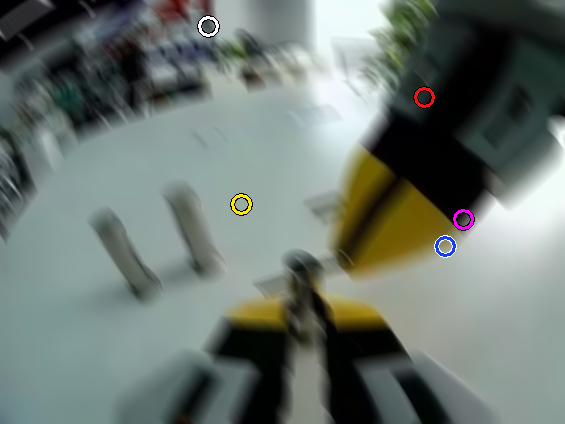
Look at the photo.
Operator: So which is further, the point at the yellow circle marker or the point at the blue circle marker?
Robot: The point at the yellow circle marker is deeper.
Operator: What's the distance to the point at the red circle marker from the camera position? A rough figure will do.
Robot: Somewhere near 82 millimeters.
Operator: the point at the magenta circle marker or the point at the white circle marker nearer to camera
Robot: the point at the magenta circle marker
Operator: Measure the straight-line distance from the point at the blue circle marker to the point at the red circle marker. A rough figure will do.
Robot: About 139 millimeters, straight-line.
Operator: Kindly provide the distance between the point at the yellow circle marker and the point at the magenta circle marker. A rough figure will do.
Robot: Best guess: 205 millimeters.
